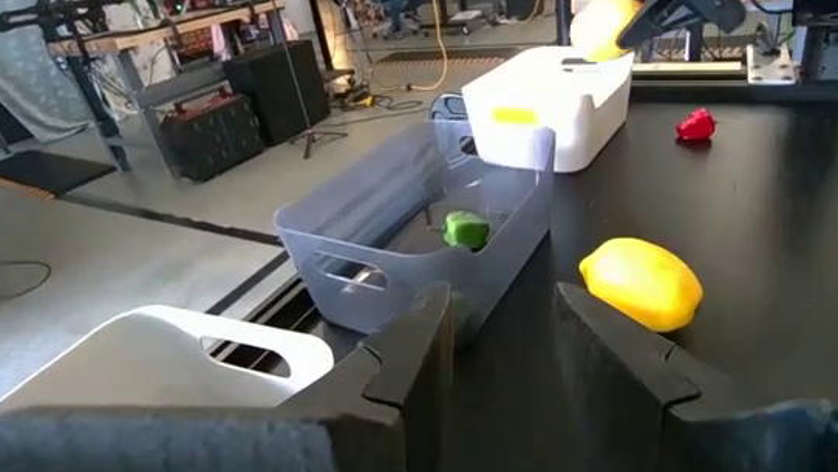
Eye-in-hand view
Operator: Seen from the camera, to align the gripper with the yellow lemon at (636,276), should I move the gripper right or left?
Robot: Right.
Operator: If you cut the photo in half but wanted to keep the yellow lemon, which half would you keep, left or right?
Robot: Right.
